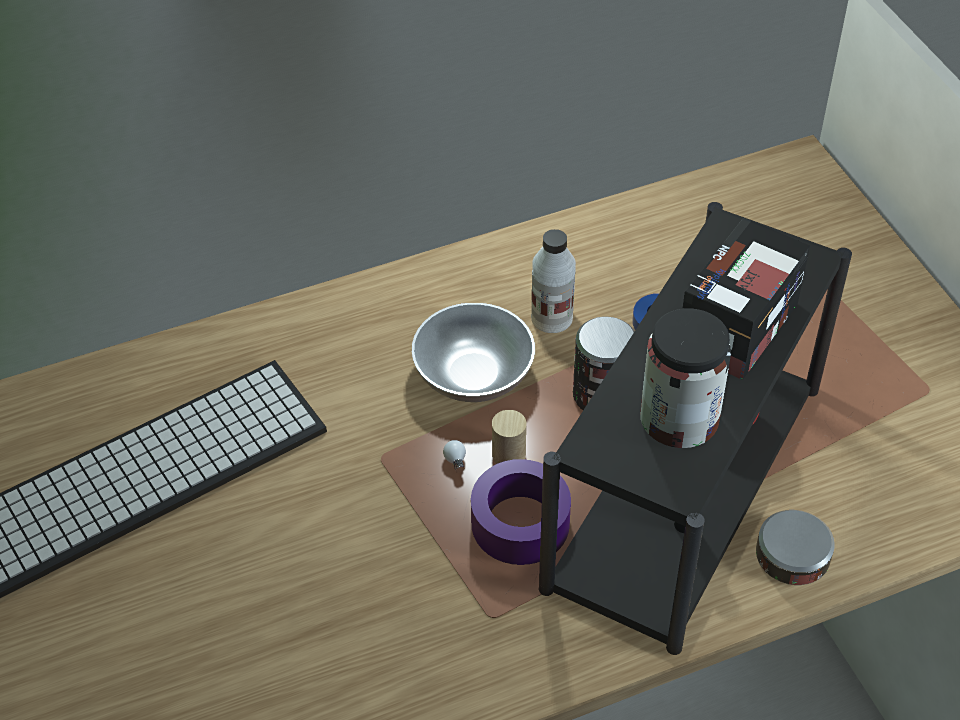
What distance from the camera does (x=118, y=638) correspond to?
5.661 ft

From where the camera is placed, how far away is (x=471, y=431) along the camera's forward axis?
6.260 ft

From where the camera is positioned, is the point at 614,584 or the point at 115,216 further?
the point at 115,216

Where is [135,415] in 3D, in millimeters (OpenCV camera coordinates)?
(-427, 69, 1931)

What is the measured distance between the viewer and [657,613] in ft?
5.638

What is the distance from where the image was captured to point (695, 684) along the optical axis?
2740 mm

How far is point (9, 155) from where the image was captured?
3.658 meters

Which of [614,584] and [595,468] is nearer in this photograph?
[595,468]

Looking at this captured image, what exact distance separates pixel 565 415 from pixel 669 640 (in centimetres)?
34.7

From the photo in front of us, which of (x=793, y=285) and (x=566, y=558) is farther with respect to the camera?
(x=566, y=558)

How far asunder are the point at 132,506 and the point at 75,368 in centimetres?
25.2

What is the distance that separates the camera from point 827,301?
5.949 ft

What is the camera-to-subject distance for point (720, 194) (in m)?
2.180

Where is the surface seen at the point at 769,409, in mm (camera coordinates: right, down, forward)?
(354, 60, 1904)

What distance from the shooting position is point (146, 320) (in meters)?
3.314

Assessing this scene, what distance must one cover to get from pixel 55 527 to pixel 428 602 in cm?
44.3

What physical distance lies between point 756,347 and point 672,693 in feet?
4.109
